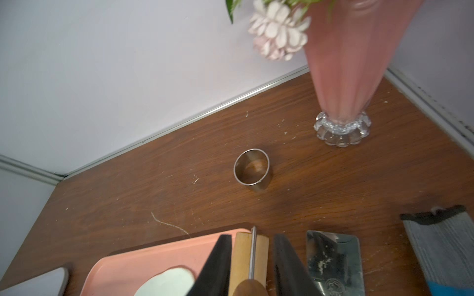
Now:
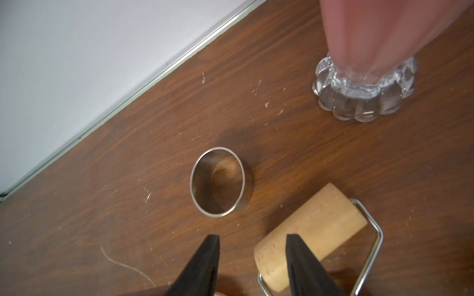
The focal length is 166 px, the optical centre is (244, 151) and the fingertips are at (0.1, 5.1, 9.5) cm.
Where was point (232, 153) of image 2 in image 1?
[264, 153]
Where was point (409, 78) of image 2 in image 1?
[365, 127]
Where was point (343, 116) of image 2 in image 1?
[330, 142]
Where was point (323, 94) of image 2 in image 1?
[319, 130]
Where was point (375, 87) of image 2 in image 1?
[344, 128]
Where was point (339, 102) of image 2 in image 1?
[328, 135]
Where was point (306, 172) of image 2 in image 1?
[305, 171]
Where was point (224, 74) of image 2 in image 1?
[261, 113]
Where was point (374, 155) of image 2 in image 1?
[346, 165]
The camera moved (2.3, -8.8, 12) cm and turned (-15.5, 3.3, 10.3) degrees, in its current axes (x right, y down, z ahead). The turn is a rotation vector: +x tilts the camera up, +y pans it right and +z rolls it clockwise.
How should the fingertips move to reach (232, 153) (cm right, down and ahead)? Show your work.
Same point in image 1: (264, 153)
Lens distortion: small
Without the rotation = (264, 153) rotated by (15.5, -3.3, -10.3) degrees = (251, 105)
Shift in y = 105 − 153 = -48 px
Pixels from centre = 105 − 151 = -46 px
Depth = (focal length × move down − pixels from centre × move ahead) / shift = (166 × (-8.8) − (-46) × 12) / (-48) = (-1460.8 − (-552)) / (-48) = -908.8 / (-48) = 18.9 cm
Right of the camera = (x − centre x) × depth / focal length = (232 − 244) × 18.9 / 166 = -1.4 cm
Down from the camera = (y − centre y) × depth / focal length = (153 − 151) × 18.9 / 166 = 0.2 cm
Offset = (right, down, depth) − fingertips = (-1.4, 0.2, 18.9) − (0.1, 5.1, 9.5) = (-1.5, -4.9, 9.4) cm
Between the fingers? no
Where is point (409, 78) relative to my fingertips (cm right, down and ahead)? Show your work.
Same point in image 1: (365, 127)
Lens distortion: small
Without the rotation = (365, 127) rotated by (15.5, -3.3, -10.3) degrees = (351, 58)
Shift in x = 351 − 409 = -58 px
Pixels from centre = 351 − 244 = 107 px
Depth = (focal length × move right − pixels from centre × move ahead) / shift = (166 × 2.3 − 107 × 12) / (-58) = (381.8 − 1284) / (-58) = -902.2 / (-58) = 15.6 cm
Right of the camera ≈ 15.5 cm
Down from the camera ≈ -6.4 cm
Offset = (right, down, depth) − fingertips = (15.5, -6.4, 15.6) − (0.1, 5.1, 9.5) = (15.4, -11.5, 6.1) cm
Between the fingers? no
